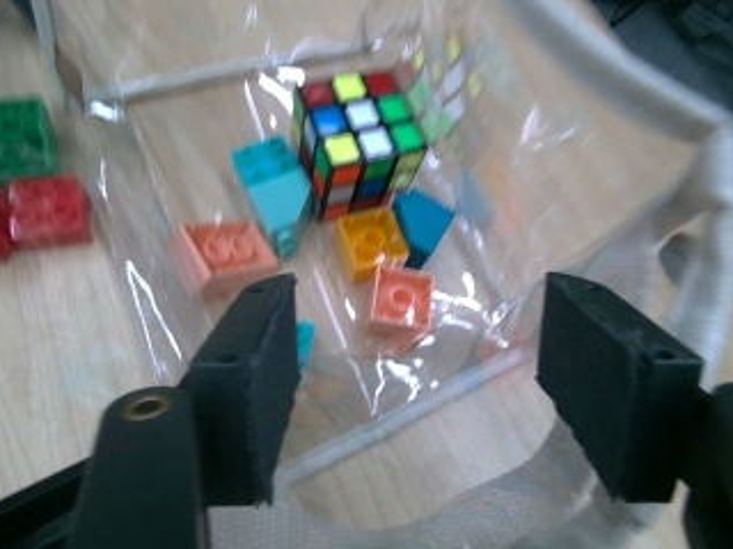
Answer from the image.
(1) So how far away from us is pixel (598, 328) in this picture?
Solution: 7.8 centimeters
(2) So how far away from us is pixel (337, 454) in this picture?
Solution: 24.6 centimeters
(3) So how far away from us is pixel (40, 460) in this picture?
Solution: 22.4 centimeters
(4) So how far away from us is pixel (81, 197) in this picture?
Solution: 25.4 centimeters
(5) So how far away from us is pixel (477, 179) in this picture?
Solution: 33.2 centimeters
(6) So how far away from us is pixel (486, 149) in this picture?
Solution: 34.3 centimeters
